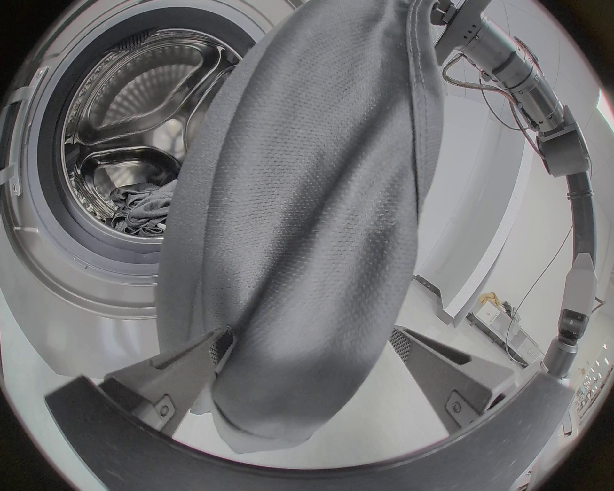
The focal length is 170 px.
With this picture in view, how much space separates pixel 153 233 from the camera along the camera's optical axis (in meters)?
0.20

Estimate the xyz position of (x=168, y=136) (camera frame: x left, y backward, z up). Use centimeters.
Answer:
(31.3, -26.3, 24.6)

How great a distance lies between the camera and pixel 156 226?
210 mm

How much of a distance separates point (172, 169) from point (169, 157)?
0.03 metres

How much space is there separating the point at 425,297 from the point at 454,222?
1.10 m

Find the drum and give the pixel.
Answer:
(136,171)

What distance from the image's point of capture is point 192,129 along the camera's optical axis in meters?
0.29

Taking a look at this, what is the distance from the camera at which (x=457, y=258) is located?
1741 mm

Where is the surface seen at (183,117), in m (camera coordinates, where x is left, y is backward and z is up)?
(0.276, -0.259, 0.288)

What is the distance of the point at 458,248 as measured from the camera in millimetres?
1734

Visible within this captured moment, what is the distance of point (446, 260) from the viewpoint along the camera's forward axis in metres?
1.84

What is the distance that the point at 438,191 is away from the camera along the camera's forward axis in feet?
5.87

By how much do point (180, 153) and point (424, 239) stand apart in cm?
252.1

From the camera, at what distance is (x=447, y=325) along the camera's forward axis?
1154 mm
